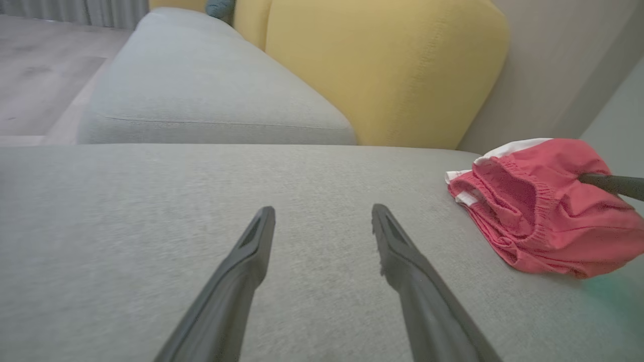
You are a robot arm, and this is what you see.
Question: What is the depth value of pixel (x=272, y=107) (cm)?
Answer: 52.6cm

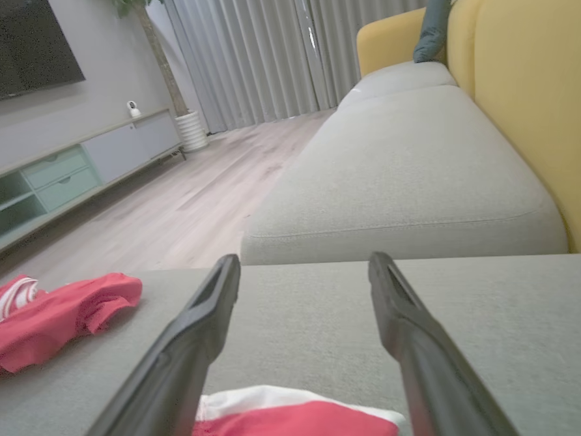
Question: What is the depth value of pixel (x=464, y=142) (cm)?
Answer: 68.7cm

